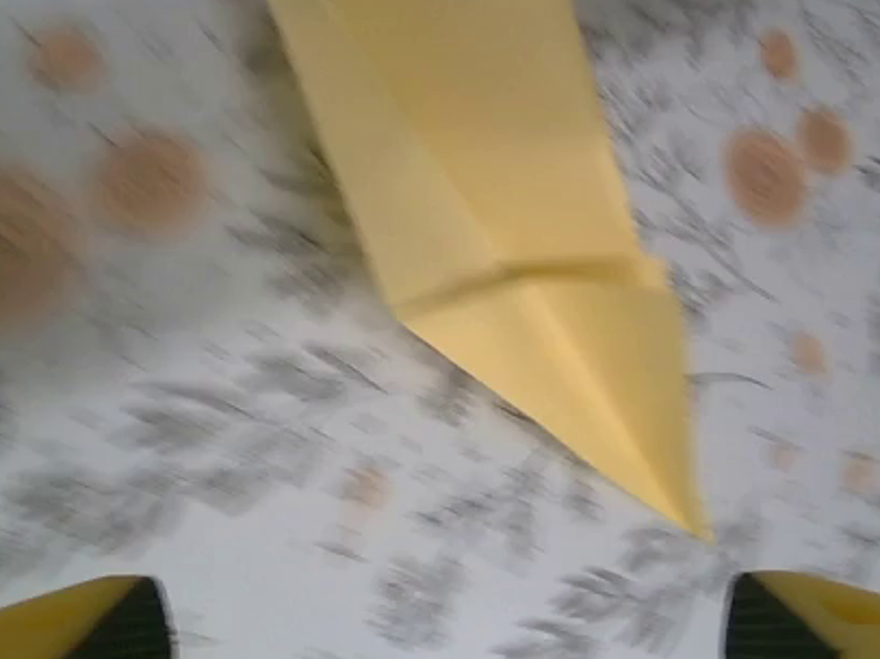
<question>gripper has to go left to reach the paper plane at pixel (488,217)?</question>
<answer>No</answer>
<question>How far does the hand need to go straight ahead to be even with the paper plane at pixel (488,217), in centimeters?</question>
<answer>17.1 cm</answer>
